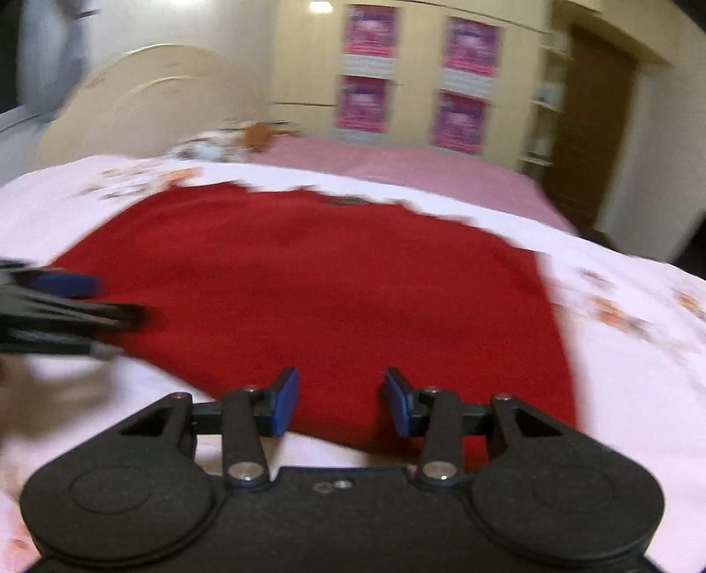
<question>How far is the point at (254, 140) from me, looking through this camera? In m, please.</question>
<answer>1.70 m</answer>
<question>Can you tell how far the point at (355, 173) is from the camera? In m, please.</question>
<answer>1.29 m</answer>
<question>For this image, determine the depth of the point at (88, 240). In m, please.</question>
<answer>0.25 m</answer>
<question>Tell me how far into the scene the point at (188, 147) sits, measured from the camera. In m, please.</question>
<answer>1.23 m</answer>
